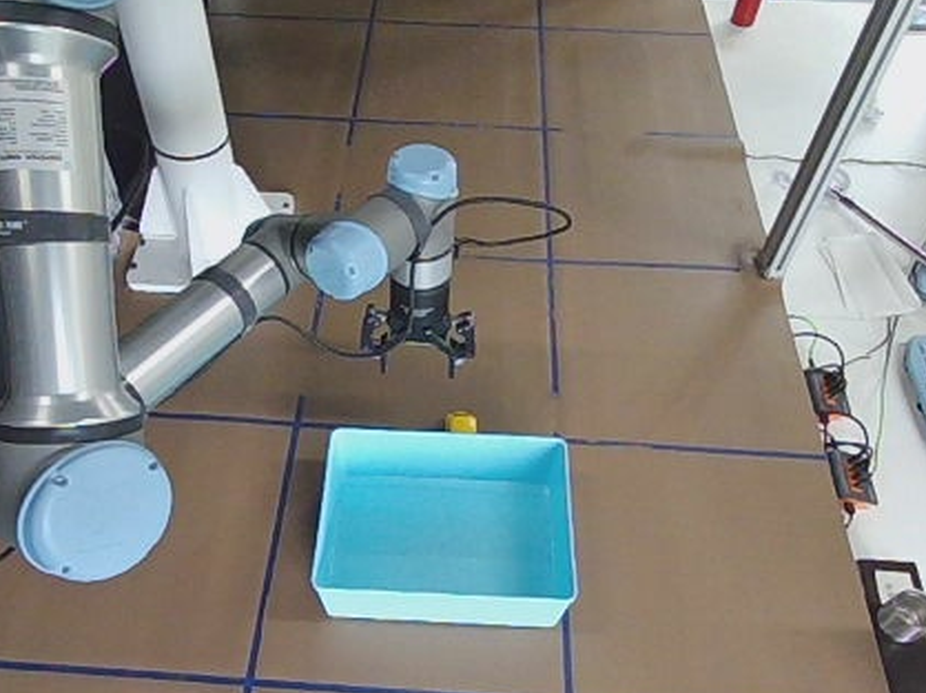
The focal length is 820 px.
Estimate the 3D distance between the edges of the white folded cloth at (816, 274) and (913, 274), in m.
0.17
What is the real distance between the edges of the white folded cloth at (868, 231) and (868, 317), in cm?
21.9
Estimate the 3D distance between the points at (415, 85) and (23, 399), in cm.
143.5
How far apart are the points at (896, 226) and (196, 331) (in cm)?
150.7
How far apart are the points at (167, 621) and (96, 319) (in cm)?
55.2
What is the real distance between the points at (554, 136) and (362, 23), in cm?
61.0
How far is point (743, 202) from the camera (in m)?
1.56
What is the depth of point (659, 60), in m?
1.86
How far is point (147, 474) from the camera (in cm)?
64.9
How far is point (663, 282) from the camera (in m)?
1.44
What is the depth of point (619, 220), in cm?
153.1
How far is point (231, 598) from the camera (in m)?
1.09
